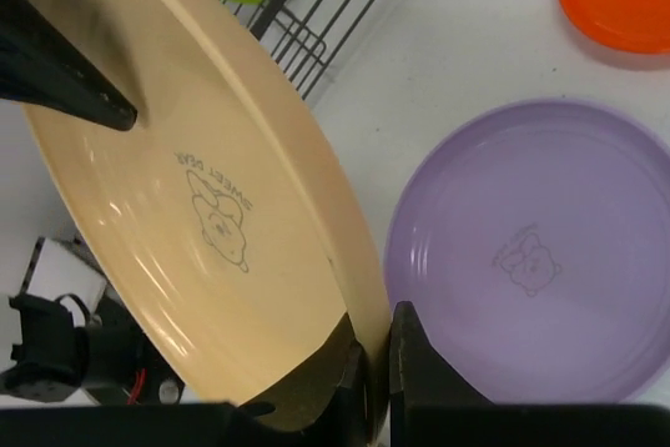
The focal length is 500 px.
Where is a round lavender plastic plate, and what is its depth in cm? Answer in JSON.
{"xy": [547, 251], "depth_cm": 31.8}
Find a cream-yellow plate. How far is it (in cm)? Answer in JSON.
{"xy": [217, 214], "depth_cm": 18.6}
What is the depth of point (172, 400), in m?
0.491
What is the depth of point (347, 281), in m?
0.104
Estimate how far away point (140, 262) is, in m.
0.226
